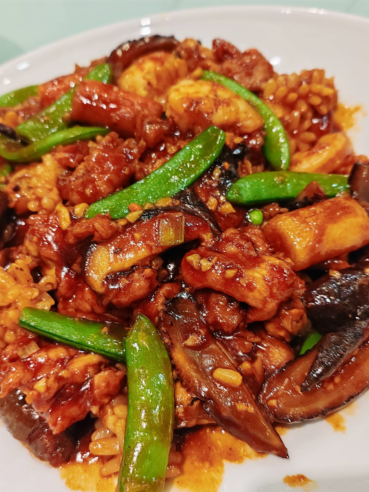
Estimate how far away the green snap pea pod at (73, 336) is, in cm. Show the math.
Edge pixels: (20, 314), (124, 345)
Actual span ≈ 3.3 cm
Span in the image = sqrt((124 - 20)^2 + (345 - 314)^2) = 109 px
Focal length ≈ 540 px
Depth = focal length * actual span / span in the image = 540 * 3.3 / 109 = 16.3 cm
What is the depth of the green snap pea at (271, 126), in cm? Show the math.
Edge pixels: (208, 70), (287, 170)
Actual span ≈ 5.2 cm
Span in the image = sqrt((287 - 208)^2 + (170 - 70)^2) = 127 px
Depth = focal length * actual span / span in the image = 540 * 5.2 / 127 = 22.1 cm
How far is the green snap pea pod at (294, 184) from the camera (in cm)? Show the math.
Edge pixels: (226, 192), (347, 180)
Actual span ≈ 4.3 cm
Span in the image = sqrt((347 - 226)^2 + (192 - 180)^2) = 122 px
Depth = focal length * actual span / span in the image = 540 * 4.3 / 122 = 19.0 cm
